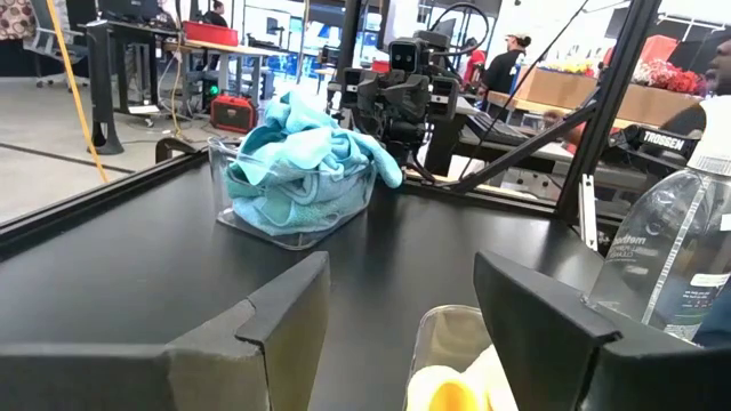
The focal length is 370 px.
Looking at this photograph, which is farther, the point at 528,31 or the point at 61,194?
the point at 528,31

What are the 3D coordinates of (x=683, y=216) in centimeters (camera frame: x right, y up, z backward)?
(26.6, -0.6, -30.9)

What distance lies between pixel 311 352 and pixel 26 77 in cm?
705.6

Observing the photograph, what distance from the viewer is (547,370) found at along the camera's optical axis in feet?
0.232

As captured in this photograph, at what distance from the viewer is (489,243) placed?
0.569 metres

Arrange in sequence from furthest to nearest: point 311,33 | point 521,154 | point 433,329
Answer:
1. point 311,33
2. point 521,154
3. point 433,329

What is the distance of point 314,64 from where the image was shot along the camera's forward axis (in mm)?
4882

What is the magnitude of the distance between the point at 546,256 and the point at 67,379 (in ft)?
2.007

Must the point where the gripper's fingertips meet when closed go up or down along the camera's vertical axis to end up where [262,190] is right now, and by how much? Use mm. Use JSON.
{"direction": "up", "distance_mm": 43}

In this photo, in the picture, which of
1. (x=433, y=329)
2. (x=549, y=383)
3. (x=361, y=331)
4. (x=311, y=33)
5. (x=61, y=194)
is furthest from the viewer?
(x=311, y=33)

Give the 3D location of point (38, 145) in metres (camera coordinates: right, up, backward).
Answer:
(-2.742, 0.529, -3.040)

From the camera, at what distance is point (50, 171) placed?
264.9cm

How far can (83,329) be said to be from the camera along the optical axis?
28.6cm

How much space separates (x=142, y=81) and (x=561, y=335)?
5.450 meters

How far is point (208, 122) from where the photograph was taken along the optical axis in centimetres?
464.3

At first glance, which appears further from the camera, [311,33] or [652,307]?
[311,33]

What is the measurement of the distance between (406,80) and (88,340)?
1.612 feet

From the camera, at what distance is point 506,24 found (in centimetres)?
370.6

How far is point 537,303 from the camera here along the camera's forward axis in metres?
0.073

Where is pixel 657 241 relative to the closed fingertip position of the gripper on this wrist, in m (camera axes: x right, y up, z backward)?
(0.248, -0.010, -0.217)

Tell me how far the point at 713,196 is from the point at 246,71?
16.930 ft

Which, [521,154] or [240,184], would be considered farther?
[521,154]

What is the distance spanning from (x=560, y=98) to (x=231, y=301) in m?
2.450

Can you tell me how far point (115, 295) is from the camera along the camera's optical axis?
0.329 metres

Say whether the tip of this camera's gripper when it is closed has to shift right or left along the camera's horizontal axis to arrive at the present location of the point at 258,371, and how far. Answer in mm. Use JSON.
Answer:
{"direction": "left", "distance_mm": 27}

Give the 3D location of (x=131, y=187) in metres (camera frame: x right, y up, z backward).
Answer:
(-0.351, 0.032, -0.546)

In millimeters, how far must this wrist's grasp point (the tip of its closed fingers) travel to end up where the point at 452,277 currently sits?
355
